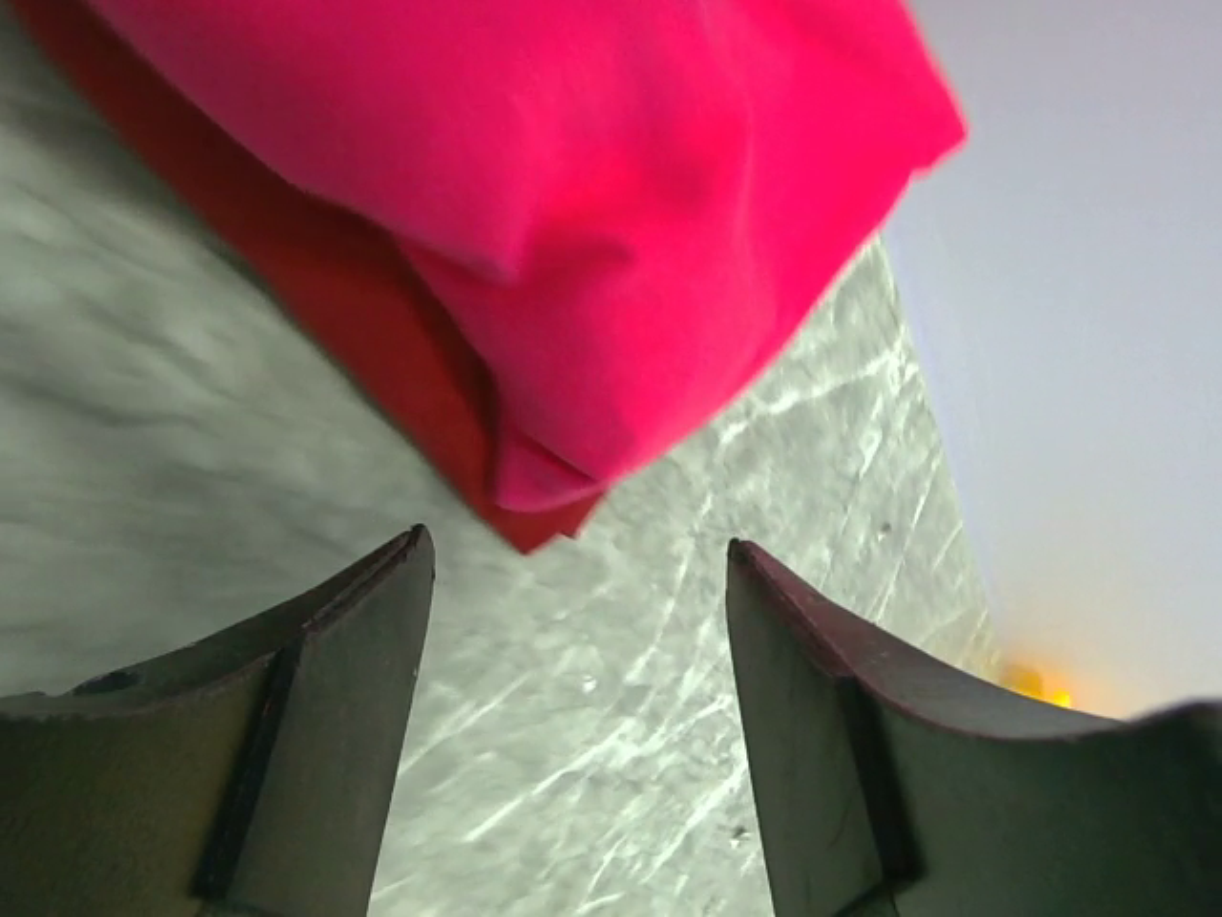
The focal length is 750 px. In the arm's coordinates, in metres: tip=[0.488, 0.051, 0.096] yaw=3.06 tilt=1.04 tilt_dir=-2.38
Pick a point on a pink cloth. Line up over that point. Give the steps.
Pink cloth: at (625, 186)
Where the gripper would land: (374, 493)
Gap right in the picture ≈ 0.015 m
Gap up in the picture ≈ 0.071 m
Picture right, in the arm's axes = (cos(yaw), sin(yaw)) = (cos(3.06), sin(3.06)) = (-0.997, 0.082)
Picture up, in the arm's axes = (-sin(yaw), cos(yaw)) = (-0.082, -0.997)
Move = gap right × picture right + gap up × picture up = 0.015 × (-0.997, 0.082) + 0.071 × (-0.082, -0.997) = (-0.021, -0.070) m
New position = tip + move = (0.488, 0.051) + (-0.021, -0.070) = (0.467, -0.019) m
Distance to move = √((-0.021)² + (-0.070)²) = 0.073 m
Lined up already (within 0.02 m)? 0.073 ≥ 0.02, so no
